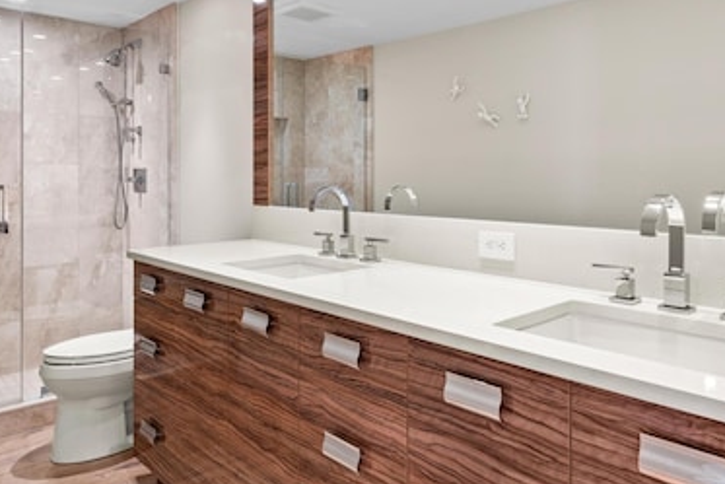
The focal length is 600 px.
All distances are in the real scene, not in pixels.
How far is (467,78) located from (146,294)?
4.86 feet

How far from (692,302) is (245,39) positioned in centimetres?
233

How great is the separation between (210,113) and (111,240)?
135cm

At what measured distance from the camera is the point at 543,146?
1761 mm

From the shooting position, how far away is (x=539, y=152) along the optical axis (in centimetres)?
177

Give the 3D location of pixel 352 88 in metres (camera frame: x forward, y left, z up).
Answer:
(2.41, 0.04, 0.63)

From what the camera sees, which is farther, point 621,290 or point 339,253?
point 339,253

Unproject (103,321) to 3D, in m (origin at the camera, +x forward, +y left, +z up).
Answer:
(4.07, 1.67, -0.50)

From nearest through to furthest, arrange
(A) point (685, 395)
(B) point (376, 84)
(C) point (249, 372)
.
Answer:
(A) point (685, 395), (C) point (249, 372), (B) point (376, 84)

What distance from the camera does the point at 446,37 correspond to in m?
2.01

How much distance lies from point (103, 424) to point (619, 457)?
2.48 m

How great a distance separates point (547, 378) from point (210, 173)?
2.56m

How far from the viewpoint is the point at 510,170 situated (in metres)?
1.86

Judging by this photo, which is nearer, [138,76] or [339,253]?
[339,253]

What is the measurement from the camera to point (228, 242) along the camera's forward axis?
9.72ft

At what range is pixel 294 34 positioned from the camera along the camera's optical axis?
2.66m

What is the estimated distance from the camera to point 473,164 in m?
1.98

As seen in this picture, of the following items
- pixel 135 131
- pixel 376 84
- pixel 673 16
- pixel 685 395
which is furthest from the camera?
pixel 135 131

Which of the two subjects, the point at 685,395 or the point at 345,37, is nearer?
the point at 685,395

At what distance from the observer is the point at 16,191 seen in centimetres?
372

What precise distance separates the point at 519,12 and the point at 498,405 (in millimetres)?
1227

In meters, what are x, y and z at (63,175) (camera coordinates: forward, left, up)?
(3.87, 1.87, 0.43)

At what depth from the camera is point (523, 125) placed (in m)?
1.81
